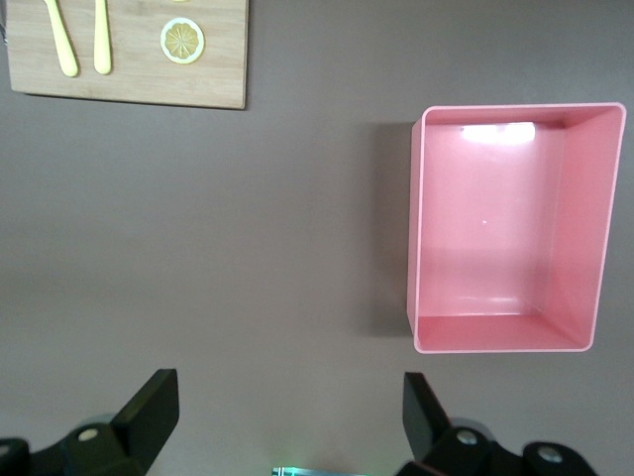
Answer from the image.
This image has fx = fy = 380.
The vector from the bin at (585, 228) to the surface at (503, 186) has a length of 121 millimeters.
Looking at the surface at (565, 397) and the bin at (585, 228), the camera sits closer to the bin at (585, 228).
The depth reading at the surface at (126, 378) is 656 millimeters.
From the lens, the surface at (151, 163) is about 577 millimeters away.
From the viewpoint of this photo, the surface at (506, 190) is 572 millimeters away.
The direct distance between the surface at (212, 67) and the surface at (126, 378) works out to 528 millimeters.
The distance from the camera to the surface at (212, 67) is 538 millimeters.
